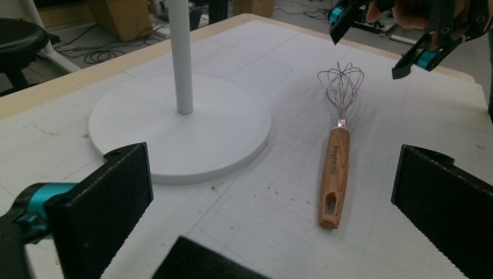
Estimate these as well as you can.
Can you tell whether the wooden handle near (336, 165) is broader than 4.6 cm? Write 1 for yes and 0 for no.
0
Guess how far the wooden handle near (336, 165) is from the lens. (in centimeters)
24.4 cm
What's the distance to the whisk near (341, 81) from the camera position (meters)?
0.429 m
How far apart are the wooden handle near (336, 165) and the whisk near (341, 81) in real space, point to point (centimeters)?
23.5 cm
